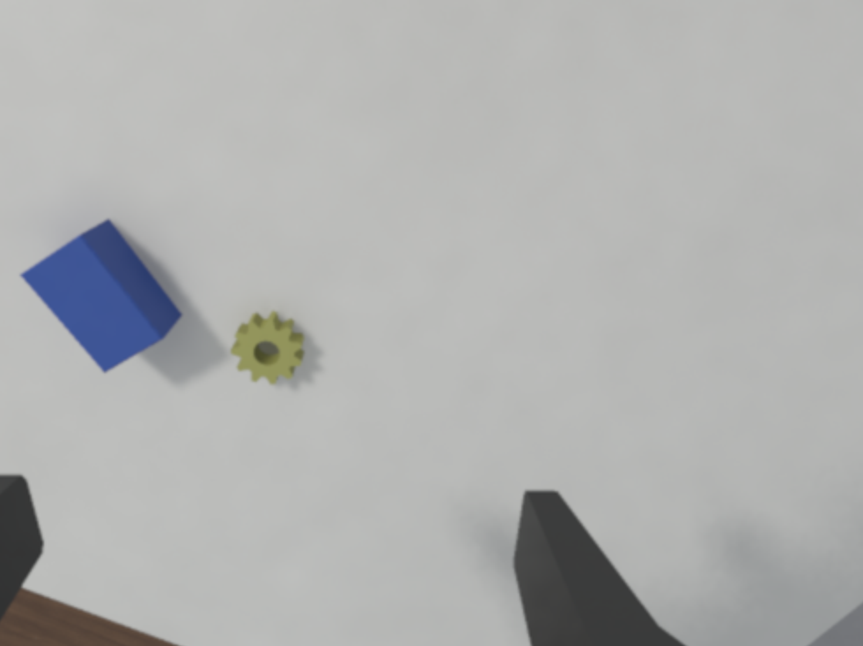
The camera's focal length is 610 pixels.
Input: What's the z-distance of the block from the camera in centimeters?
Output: From where the picture was taken, the block is about 19.9 centimeters away.
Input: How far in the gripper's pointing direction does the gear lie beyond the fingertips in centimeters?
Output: Depth-wise, along the approach, the gear lies in front of the fingers by 11.7 centimeters.
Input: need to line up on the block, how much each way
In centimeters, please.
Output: Depth aside, aligning with the block needs a move of 7.2 centimeters to the left and 0.7 centimeters up.
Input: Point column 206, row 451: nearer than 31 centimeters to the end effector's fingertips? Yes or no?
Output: Yes.
